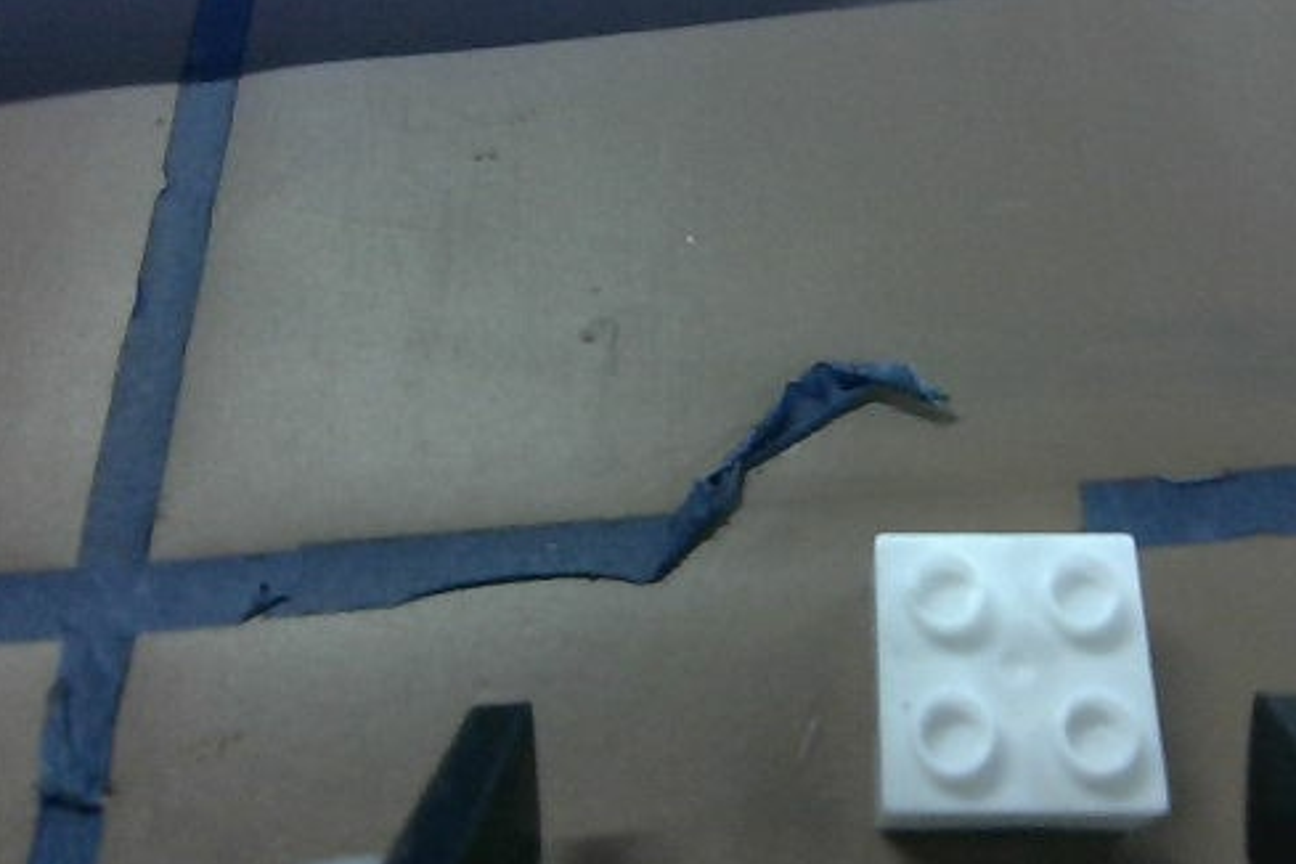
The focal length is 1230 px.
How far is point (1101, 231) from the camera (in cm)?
19.6
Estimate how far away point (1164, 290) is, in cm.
19.0
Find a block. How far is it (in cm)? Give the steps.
Location: (1016, 682)
Edges: (1021, 536), (1021, 825)
Span in the image = 825 - 536 = 289 px
Real span ≈ 3.2 cm
Distance from the camera = focal length * real span / span in the image = 1230 * 3.2 / 289 = 13.6 cm
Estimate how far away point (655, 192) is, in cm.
20.1
